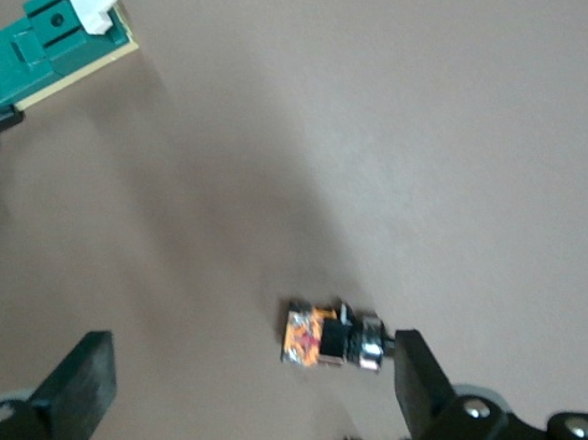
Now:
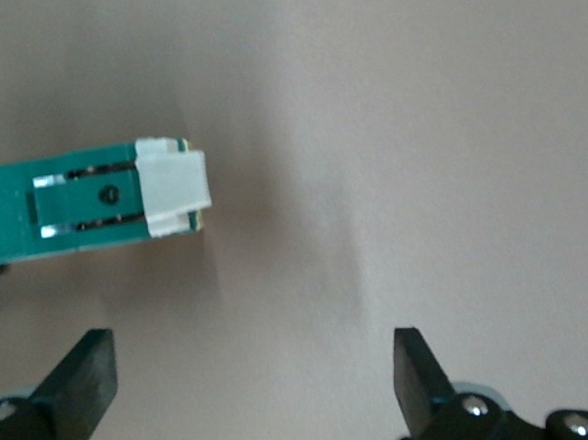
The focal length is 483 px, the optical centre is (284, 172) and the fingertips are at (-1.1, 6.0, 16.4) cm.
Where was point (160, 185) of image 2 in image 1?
out of view
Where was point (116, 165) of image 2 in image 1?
[55, 0]
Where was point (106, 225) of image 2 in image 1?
[61, 39]
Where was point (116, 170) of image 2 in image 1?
[56, 3]
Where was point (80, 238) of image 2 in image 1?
[49, 54]
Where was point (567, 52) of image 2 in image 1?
out of view
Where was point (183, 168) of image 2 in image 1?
out of view
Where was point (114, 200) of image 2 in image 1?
[61, 22]
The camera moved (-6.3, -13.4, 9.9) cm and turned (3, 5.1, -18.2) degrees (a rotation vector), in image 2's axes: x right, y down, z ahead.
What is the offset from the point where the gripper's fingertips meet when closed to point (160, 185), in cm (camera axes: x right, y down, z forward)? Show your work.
Match in image 1: out of view, so can't triangulate
Estimated depth ≈ 19.1 cm
Right of the camera = (x - centre x) × depth / focal length = (160 - 284) × 19.1 / 483 = -4.9 cm
Down from the camera = (y - centre y) × depth / focal length = (185 - 172) × 19.1 / 483 = 0.5 cm
From the fingertips = (right, down, depth) - fingertips = (-4.9, 0.5, 19.1) - (-1.1, 6.0, 16.4) = (-3.8, -5.5, 2.7) cm
If I closed now, would that point be between the fingertips? no
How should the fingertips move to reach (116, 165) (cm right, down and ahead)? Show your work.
Match in image 1: (55, 0)
Lens distortion: small
With the camera's turn undone = (55, 0) rotated by (-3, -5.1, 18.2) degrees = (70, -49)
Disparity in y = -49 - 165 = -214 px
Pixels from centre = -49 - 172 = -221 px
Depth = (focal length × move down - pixels from centre × move ahead) / disparity = (483 × (-13.4) - (-221) × 9.9) / (-214) = (-6472.2 - (-2187.9)) / (-214) = -4284.3 / (-214) = 20.0 cm
Right of the camera = (x - centre x) × depth / focal length = (116 - 284) × 20.0 / 483 = -7.0 cm
Down from the camera = (y - centre y) × depth / focal length = (165 - 172) × 20.0 / 483 = -0.3 cm
From the fingertips = (right, down, depth) - fingertips = (-7.0, -0.3, 20.0) - (-1.1, 6.0, 16.4) = (-5.9, -6.3, 3.6) cm
If I closed now, would that point be between the fingertips? no
